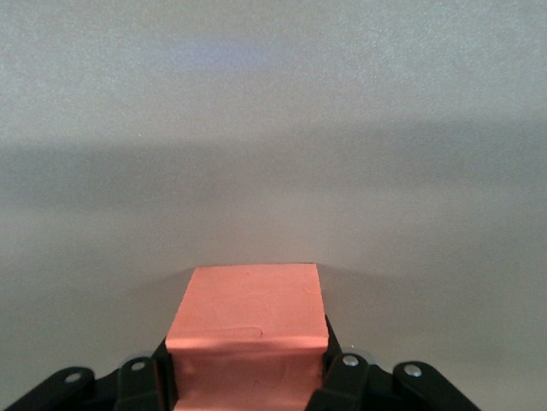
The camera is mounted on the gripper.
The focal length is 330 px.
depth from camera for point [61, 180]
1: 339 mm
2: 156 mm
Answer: 2: 156 mm
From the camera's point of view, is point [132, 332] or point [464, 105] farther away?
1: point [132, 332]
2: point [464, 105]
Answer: 1: point [132, 332]
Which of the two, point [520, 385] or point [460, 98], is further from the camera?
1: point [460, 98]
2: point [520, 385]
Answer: 2: point [520, 385]
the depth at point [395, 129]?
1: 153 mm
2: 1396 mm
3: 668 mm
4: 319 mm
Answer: 1: 153 mm
